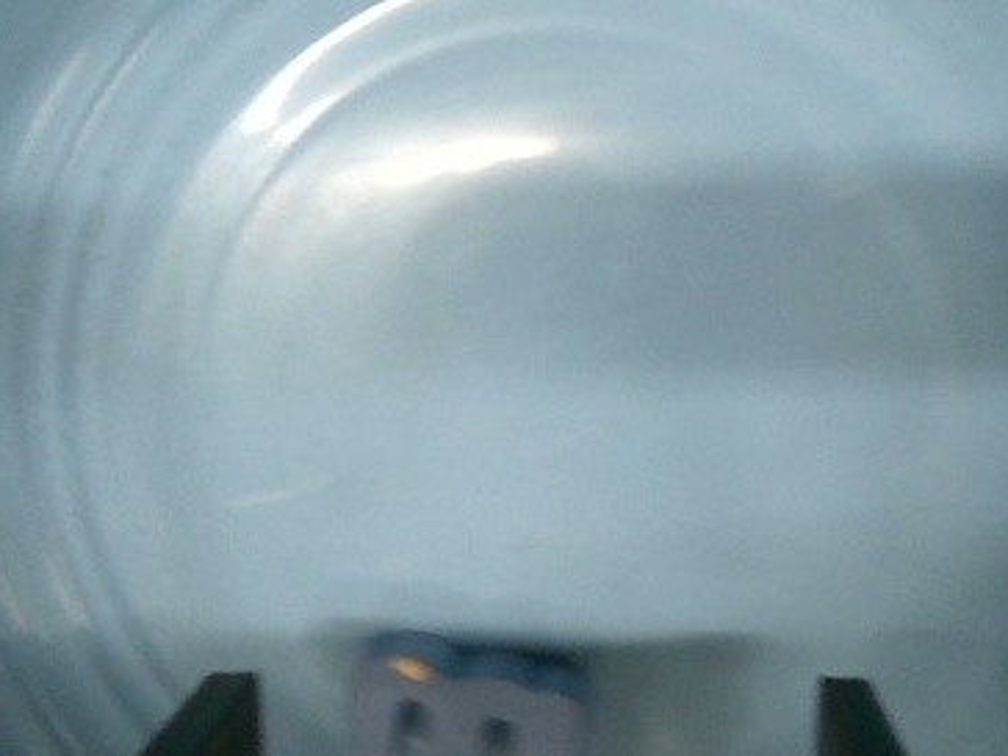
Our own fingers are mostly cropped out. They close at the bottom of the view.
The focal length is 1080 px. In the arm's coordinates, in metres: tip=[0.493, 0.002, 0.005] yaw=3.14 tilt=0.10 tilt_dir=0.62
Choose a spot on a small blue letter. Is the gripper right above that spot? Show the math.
Small blue letter: at (463, 724)
Spot straight below the gripper: (537, 747)
Offset right in the image: about -0.011 m
Offset up in the image: about 0.003 m
Image right, in the arm's axes = (cos(yaw), sin(yaw)) = (cos(3.14), sin(3.14)) = (-1.000, 0.002)
Image up, in the arm's axes = (-sin(yaw), cos(yaw)) = (-0.002, -1.000)
Move = offset right * image right + offset up * image up = -0.011 * (-1.000, 0.002) + 0.003 * (-0.002, -1.000) = (0.011, -0.003) m
Goal = tip + move = (0.493, 0.002) + (0.011, -0.003) = (0.504, -0.001) m
Distance to move = sqrt(0.011^2 + (-0.003)^2) = 0.011 m
Lined up (within 0.02 m)? 0.011 < 0.02, so yes
